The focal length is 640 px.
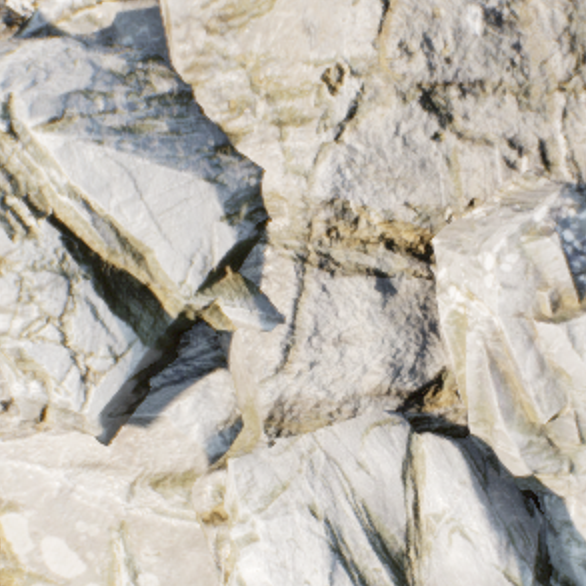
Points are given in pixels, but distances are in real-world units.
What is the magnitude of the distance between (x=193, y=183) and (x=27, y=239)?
8.25 feet

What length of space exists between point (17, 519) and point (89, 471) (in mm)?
1452

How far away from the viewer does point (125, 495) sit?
1047cm

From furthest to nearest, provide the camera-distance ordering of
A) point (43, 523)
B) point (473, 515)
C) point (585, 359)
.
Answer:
point (43, 523)
point (473, 515)
point (585, 359)

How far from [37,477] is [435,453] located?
21.2 ft

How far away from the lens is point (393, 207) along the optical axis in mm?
9723

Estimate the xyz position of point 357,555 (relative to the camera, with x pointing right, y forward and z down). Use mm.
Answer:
(960, 8962, 3869)

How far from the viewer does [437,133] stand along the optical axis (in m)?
9.68

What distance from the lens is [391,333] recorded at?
9676 millimetres

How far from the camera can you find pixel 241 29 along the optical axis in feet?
34.7

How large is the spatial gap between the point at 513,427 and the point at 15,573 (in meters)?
8.40

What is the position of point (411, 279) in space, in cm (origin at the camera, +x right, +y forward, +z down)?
(185, 972, -17)

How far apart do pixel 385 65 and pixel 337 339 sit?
13.4 feet

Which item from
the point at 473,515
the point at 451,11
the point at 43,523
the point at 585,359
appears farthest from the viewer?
the point at 43,523

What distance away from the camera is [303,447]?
979 cm

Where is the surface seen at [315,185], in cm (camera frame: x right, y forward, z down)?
(39, 982, -155)

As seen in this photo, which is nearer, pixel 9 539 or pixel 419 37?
pixel 419 37

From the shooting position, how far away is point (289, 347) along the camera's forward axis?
975 cm

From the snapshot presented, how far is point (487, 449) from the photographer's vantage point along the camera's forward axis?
30.8 feet

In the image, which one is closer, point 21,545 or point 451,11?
point 451,11

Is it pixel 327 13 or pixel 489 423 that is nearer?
pixel 489 423

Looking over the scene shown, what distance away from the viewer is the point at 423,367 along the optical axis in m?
9.60

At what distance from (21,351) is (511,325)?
7.12 m
